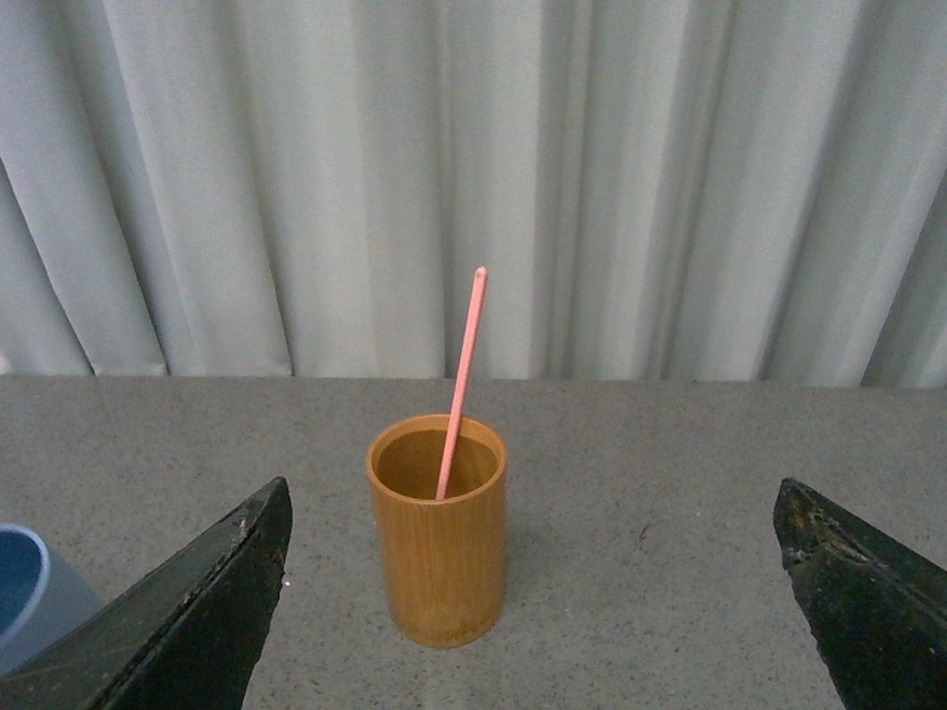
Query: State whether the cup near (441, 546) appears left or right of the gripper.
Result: left
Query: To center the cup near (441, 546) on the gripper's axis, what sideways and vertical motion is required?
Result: 0.026 m left; 0.183 m down.
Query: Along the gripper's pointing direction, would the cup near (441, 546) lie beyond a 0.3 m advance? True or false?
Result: False.
